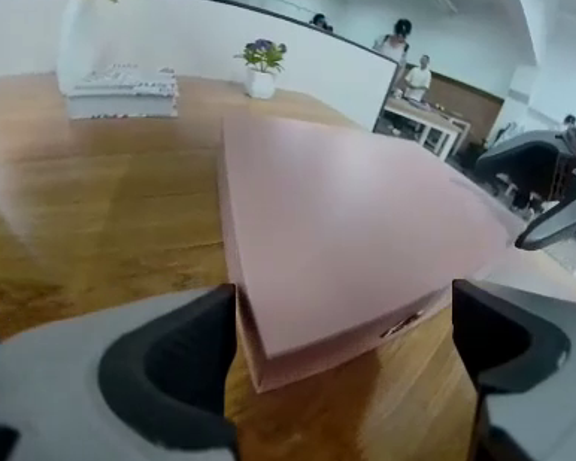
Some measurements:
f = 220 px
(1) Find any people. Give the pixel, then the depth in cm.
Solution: (421, 75), 291 cm
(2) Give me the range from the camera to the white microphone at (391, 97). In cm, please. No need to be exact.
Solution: No white microphone visible.
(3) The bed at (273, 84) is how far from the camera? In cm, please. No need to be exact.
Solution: No bed visible.
